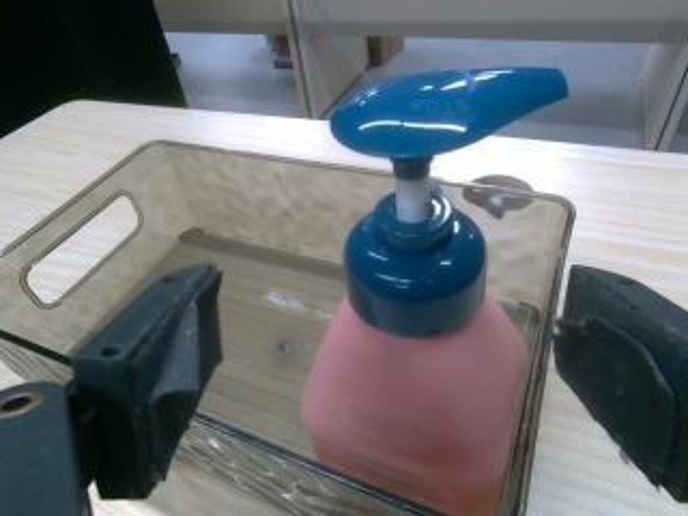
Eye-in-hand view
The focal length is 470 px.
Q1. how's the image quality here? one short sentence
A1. It's a bit soft and grainy, with bright reflections on the shiny surfaces.

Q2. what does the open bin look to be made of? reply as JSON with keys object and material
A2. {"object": "bin", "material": "translucent plastic"}

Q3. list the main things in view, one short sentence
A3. A pink pump bottle with a blue top in a clear brownish bin, on a light wood-look table, with dark gripper fingers at both sides.

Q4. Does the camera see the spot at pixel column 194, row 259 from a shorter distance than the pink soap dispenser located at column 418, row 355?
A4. No.

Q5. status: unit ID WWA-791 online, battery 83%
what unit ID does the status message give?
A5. WWA-791

